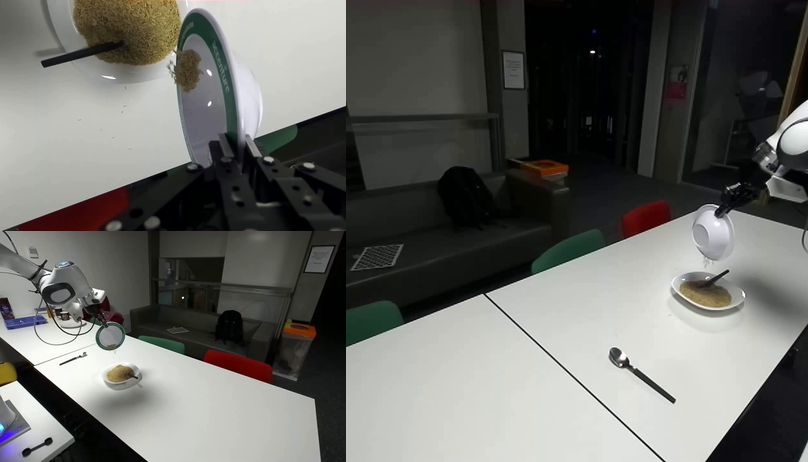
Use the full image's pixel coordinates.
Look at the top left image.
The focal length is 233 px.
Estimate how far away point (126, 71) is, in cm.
43.5
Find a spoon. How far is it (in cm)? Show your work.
Position in the image: (76, 55)
Opposite edges: (41, 63), (126, 42)
Size in the image = √((126 − 41)² + (63 − 42)²) = 88 px
Physical size ≈ 13.6 cm
Distance = focal length × physical size / size in the image = 233 × 13.6 / 88 = 36.0 cm
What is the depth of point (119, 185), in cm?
75.5
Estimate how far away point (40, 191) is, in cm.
67.3
